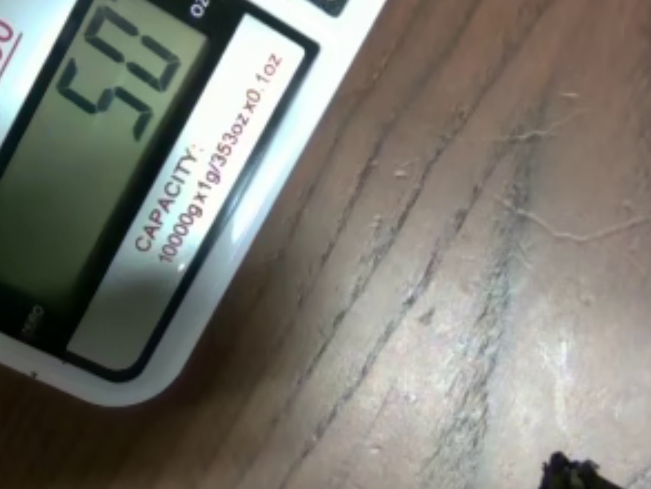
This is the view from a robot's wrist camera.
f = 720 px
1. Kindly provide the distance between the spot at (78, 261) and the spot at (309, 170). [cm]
5.0 centimetres
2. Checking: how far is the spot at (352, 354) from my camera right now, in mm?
153 millimetres
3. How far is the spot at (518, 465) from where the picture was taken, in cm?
16.5 centimetres
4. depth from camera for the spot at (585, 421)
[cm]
16.7 centimetres
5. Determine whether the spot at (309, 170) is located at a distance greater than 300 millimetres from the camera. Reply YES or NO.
NO
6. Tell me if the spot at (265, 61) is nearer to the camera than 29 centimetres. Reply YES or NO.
YES
